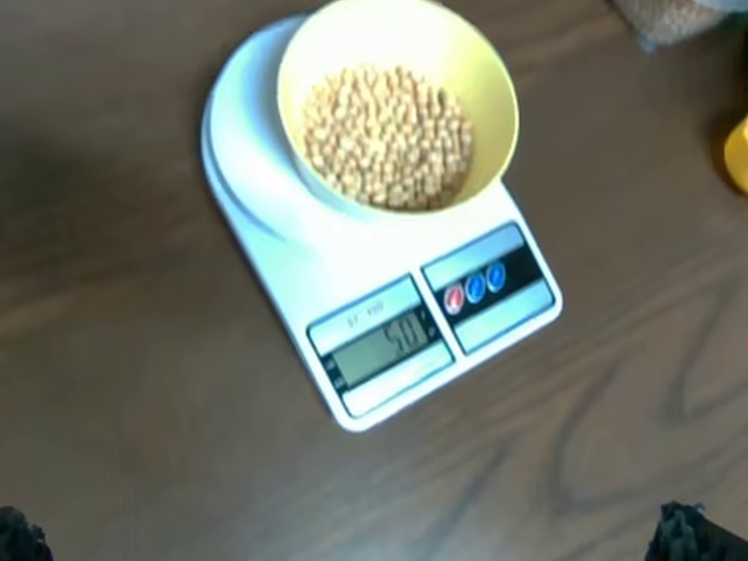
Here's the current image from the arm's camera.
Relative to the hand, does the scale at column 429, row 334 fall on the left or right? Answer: right
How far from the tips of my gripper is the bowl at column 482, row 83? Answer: roughly 0.296 m
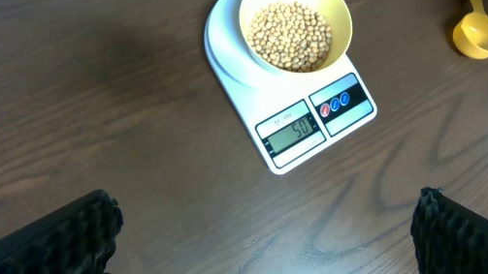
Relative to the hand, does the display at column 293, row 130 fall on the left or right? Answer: right
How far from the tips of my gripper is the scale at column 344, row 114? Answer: roughly 0.296 m
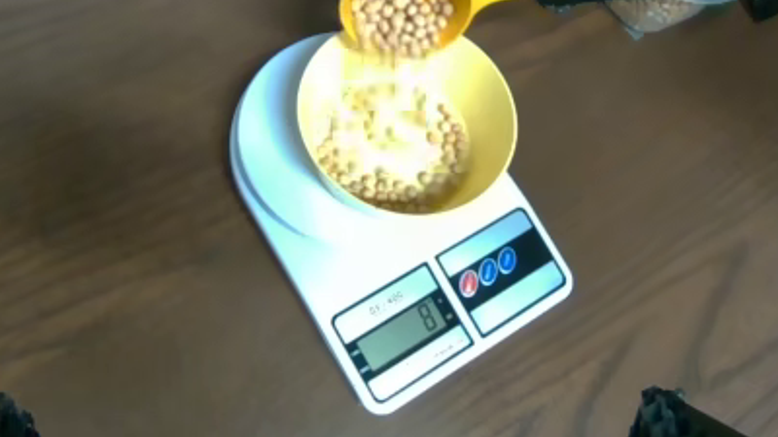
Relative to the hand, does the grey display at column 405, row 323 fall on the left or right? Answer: right
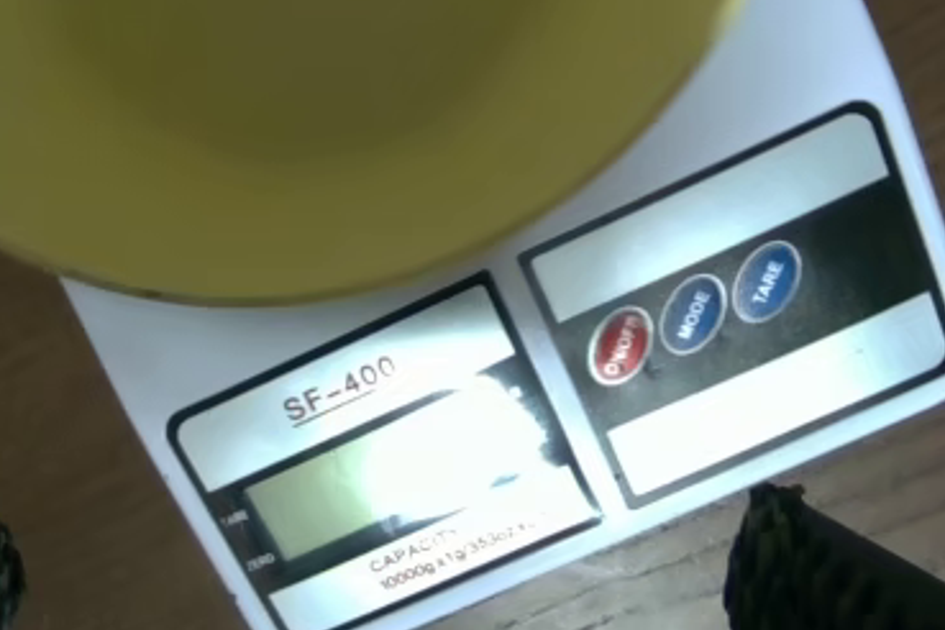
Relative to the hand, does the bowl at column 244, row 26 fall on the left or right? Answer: left
